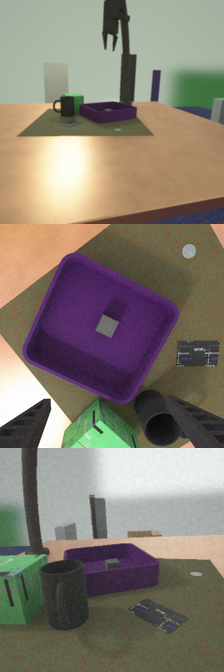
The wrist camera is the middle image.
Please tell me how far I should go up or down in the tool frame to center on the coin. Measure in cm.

Up: 16.4 cm.

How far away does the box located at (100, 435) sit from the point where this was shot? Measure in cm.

38.8 cm.

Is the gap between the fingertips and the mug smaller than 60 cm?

Yes.

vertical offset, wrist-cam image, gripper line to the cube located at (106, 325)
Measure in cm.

Up: 2.6 cm.

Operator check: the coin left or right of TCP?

Right.

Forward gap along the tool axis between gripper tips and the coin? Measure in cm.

30.2 cm.

